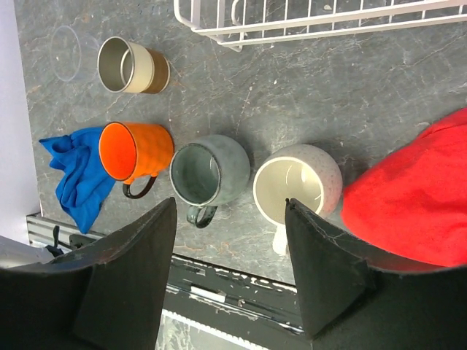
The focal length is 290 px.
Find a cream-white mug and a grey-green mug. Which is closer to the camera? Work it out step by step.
Cream-white mug: at (310, 164), depth ≈ 28.7 cm
Grey-green mug: at (209, 168), depth ≈ 41.4 cm
Compare the depths: 28.7 < 41.4
Answer: cream-white mug
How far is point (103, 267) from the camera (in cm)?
6.6
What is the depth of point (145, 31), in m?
0.474
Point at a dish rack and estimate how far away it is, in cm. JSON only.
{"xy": [209, 14], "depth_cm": 41.1}
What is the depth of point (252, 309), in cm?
44.9
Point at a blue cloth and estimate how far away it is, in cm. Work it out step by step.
Position in the image: (85, 186)
Edge pixels: (71, 134), (93, 222)
Span in pixels = sqrt((93 - 71)^2 + (222 - 134)^2) = 91 px
Real span ≈ 19.3 cm
Distance from the camera = focal length * real span / span in pixels = 290 * 19.3 / 91 = 61.5 cm
